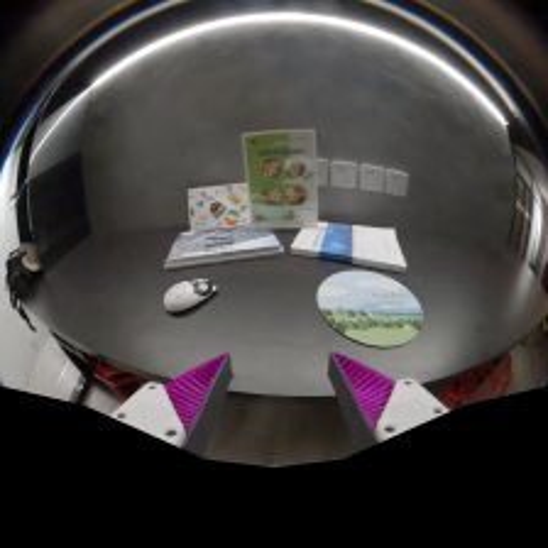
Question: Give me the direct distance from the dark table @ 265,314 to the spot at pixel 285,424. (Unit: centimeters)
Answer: 104 cm.

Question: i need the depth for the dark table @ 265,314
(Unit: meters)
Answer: 0.36 m.

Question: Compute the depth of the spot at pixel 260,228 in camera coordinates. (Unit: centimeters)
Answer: 67 cm.

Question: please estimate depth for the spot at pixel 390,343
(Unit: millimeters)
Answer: 283 mm.

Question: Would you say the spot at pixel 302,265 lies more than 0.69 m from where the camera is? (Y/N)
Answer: N.

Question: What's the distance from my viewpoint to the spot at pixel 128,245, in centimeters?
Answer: 64 cm.

